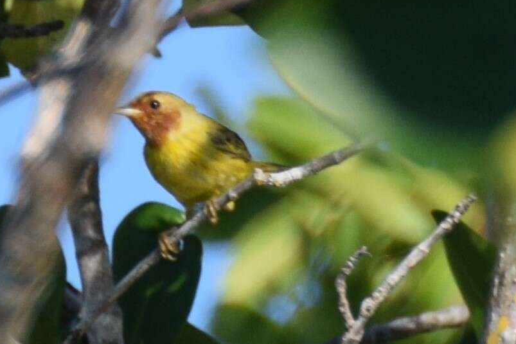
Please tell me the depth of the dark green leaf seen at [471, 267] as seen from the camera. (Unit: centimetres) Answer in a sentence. The camera is separated from the dark green leaf seen at [471, 267] by 72.1 cm.
